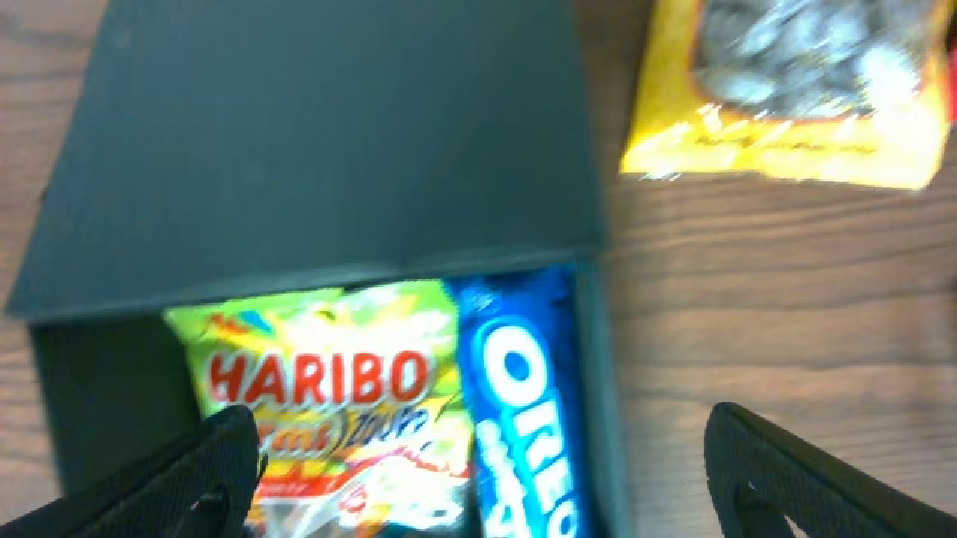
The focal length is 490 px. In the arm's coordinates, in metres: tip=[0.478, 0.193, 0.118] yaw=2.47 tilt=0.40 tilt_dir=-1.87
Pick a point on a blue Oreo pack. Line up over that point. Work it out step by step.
Blue Oreo pack: at (516, 307)
Where the gripper would land: (510, 350)
Gap right in the picture ≈ 0.002 m
Gap up in the picture ≈ 0.015 m
Picture right, in the arm's axes = (cos(yaw), sin(yaw)) = (cos(2.47), sin(2.47)) = (-0.783, 0.622)
Picture up, in the arm's axes = (-sin(yaw), cos(yaw)) = (-0.622, -0.783)
Move = gap right · picture right + gap up · picture up = 0.002 · (-0.783, 0.622) + 0.015 · (-0.622, -0.783) = (-0.011, -0.011) m
Target = tip + move = (0.478, 0.193) + (-0.011, -0.011) = (0.467, 0.182) m
Length of the move = √((-0.011)² + (-0.011)²) = 0.016 m
Lined up before the move (within 0.02 m)? 0.016 < 0.02, so yes
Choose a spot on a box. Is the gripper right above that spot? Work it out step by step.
Box: at (331, 142)
Where the gripper would land: (510, 350)
Gap right in the picture ≈ -0.057 m
Gap up in the picture ≈ 0.072 m
Picture right, in the arm's axes = (cos(yaw), sin(yaw)) = (cos(2.47), sin(2.47)) = (-0.783, 0.622)
Picture up, in the arm's axes = (-sin(yaw), cos(yaw)) = (-0.622, -0.783)
Move = gap right · picture right + gap up · picture up = -0.057 · (-0.783, 0.622) + 0.072 · (-0.622, -0.783) = (0.000, -0.092) m
Target = tip + move = (0.478, 0.193) + (0.000, -0.092) = (0.478, 0.101) m
Length of the move = √(0.000² + (-0.092)²) = 0.092 m
Lined up (within 0.02 m)? 0.092 ≥ 0.02, so no
